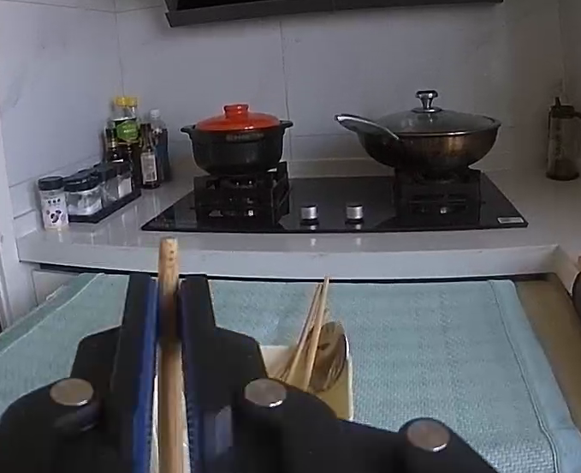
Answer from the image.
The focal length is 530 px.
- Looking at this photo, what's the depth of the point at (x=33, y=411)?
- 0.2 ft
- Looking at this photo, what's the depth of the point at (x=138, y=80)?
- 4.6 ft
- Looking at this photo, what's the depth of the point at (x=463, y=251)?
- 2.8 ft
- Looking at this photo, what's the depth of the point at (x=492, y=81)?
- 4.2 ft
